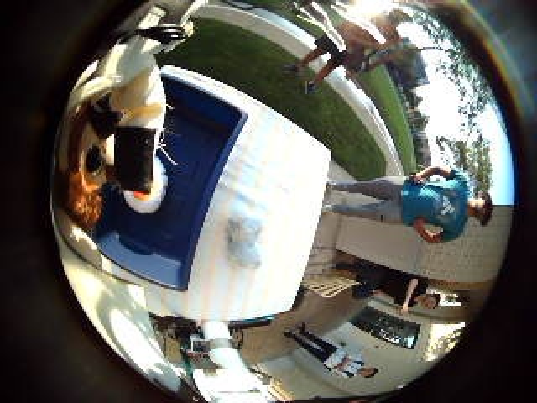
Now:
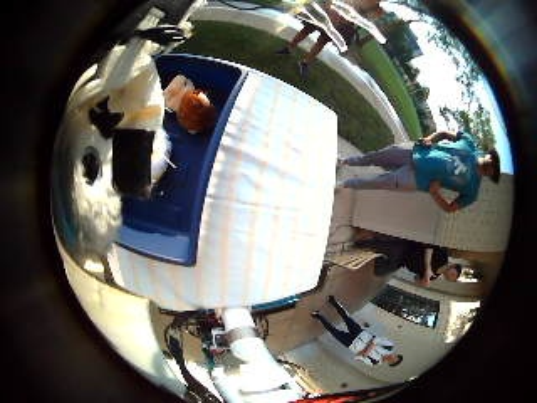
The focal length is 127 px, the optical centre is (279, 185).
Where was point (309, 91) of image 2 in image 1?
[310, 116]
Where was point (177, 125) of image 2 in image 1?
[176, 156]
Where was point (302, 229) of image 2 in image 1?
[283, 260]
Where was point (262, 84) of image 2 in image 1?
[262, 121]
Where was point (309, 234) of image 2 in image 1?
[289, 265]
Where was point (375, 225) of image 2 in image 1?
[357, 250]
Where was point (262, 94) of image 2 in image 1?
[261, 132]
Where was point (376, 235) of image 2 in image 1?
[357, 260]
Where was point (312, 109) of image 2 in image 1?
[308, 149]
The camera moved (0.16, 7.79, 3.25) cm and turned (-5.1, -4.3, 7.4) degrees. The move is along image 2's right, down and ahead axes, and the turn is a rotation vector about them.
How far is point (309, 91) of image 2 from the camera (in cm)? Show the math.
Match in image 1: (310, 116)
Lens distortion: too large to triangulate
Depth: about 132.7 cm
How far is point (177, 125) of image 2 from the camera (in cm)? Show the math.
Match in image 1: (176, 156)
Lens distortion: too large to triangulate
Depth: about 21.7 cm
